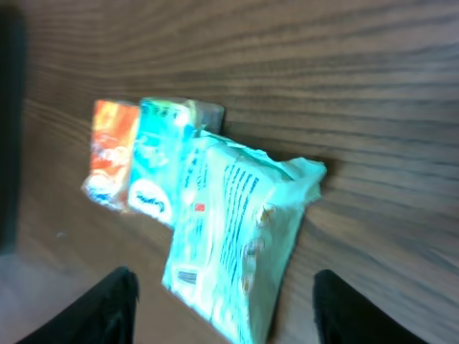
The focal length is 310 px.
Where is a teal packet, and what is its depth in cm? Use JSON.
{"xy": [247, 192], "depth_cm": 13.2}
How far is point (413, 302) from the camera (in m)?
0.131
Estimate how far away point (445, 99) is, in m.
0.120
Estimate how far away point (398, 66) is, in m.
0.130
